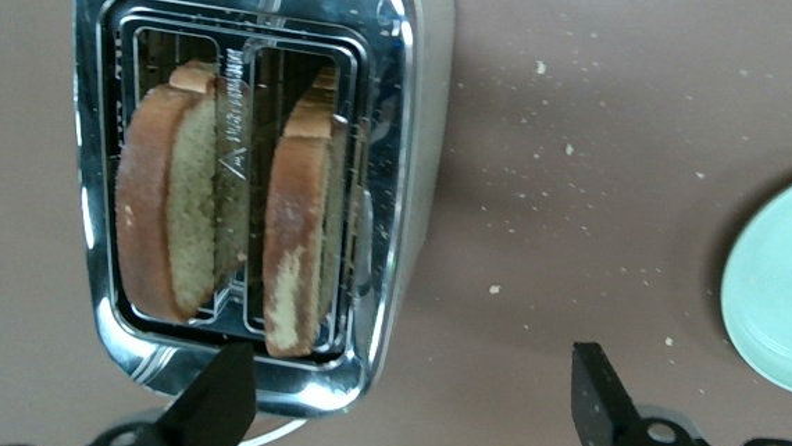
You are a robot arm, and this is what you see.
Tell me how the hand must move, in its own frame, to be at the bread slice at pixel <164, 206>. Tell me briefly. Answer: Travel 3.7 in to the left, 1.5 in up and 1.4 in forward.
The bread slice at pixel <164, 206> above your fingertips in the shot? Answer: Yes.
